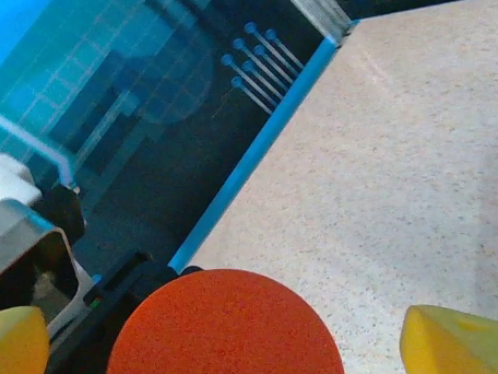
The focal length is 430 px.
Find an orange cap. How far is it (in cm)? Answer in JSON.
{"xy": [223, 348], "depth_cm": 8.8}
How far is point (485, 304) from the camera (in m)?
0.334
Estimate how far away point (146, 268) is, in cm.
18.8
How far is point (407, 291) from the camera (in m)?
0.390
